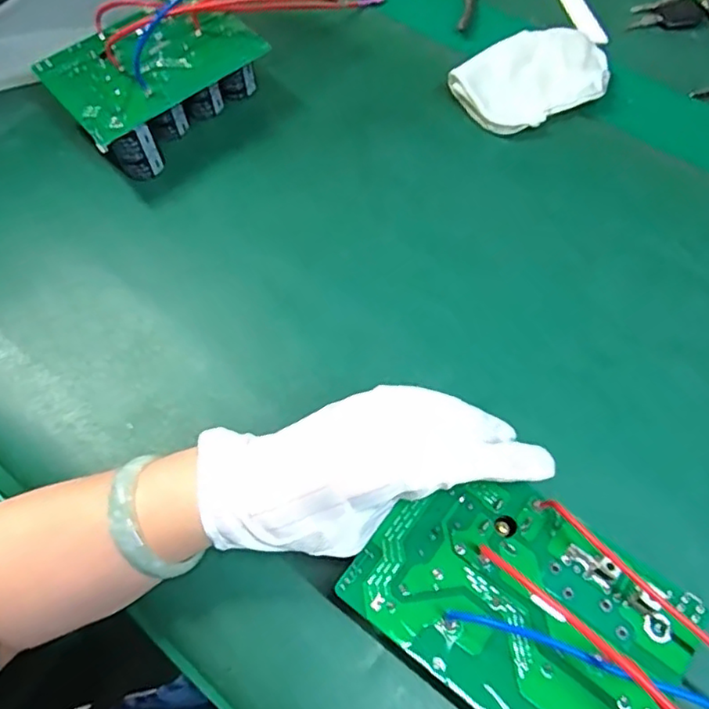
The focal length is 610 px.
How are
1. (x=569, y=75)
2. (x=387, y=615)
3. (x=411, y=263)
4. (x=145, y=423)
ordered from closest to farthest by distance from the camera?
(x=387, y=615)
(x=145, y=423)
(x=411, y=263)
(x=569, y=75)

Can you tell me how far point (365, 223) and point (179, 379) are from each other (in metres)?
0.188

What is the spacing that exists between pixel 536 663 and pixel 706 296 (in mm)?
297

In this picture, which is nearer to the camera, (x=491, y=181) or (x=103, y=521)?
(x=103, y=521)

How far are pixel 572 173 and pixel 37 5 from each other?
0.485 m

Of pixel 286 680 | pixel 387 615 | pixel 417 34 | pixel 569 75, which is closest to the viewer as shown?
pixel 387 615

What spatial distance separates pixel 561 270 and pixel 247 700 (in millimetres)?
358

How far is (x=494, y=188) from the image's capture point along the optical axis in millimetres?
493

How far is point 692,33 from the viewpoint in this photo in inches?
22.55

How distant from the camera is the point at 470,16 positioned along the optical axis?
22.71 inches

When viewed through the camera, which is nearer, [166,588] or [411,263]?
[166,588]

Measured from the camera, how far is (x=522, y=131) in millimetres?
513

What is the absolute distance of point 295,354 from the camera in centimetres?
44.1

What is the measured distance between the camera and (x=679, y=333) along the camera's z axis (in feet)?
1.416

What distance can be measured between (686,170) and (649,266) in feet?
0.364

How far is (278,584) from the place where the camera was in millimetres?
361

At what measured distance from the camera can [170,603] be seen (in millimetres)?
360

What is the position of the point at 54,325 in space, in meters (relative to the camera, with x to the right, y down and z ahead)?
(-0.221, -0.021, 0.446)

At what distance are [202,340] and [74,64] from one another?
9.62 inches

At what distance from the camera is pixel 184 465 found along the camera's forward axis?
1.113 feet

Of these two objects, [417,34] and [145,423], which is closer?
[145,423]

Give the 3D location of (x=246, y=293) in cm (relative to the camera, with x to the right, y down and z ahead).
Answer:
(-8.3, -4.6, 46.1)

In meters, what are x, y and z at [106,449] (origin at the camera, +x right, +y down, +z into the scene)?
(-0.165, 0.063, 0.402)
